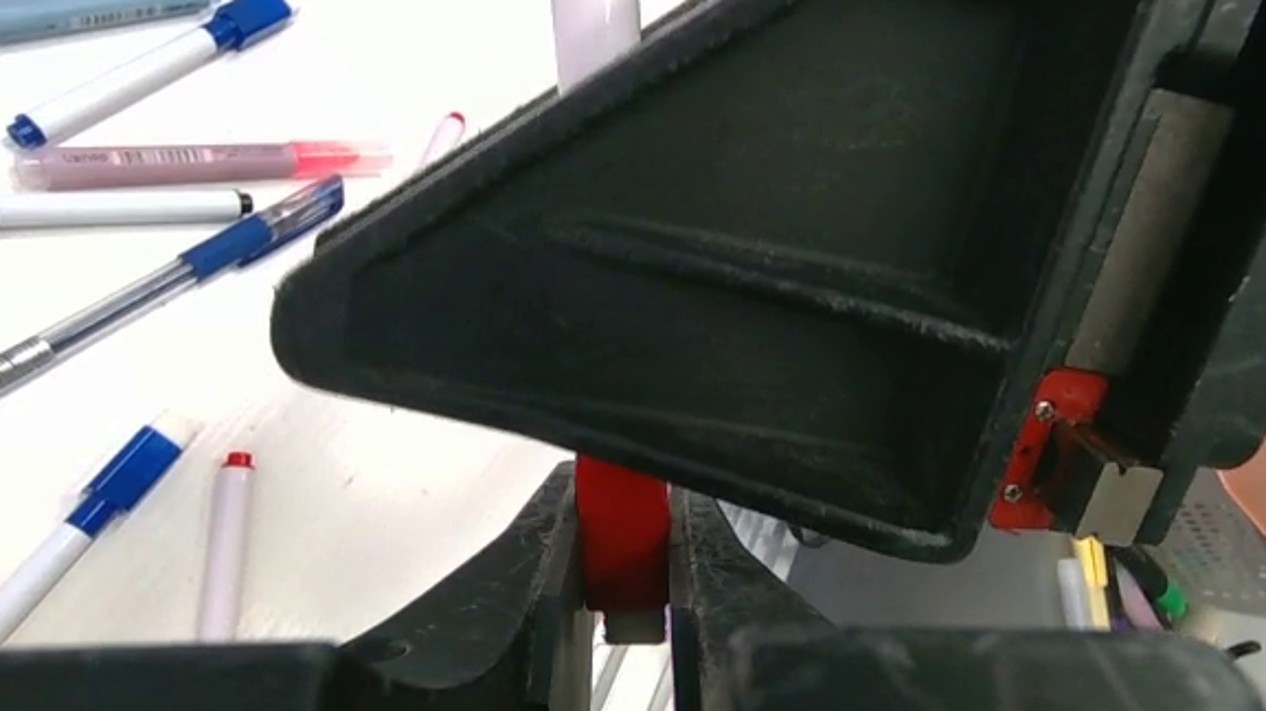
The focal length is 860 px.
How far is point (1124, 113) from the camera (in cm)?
7.4
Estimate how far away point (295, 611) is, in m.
0.271
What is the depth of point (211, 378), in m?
0.271
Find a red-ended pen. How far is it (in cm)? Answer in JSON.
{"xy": [255, 161], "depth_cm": 28.8}
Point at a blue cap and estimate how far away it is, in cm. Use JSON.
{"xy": [255, 16], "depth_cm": 29.8}
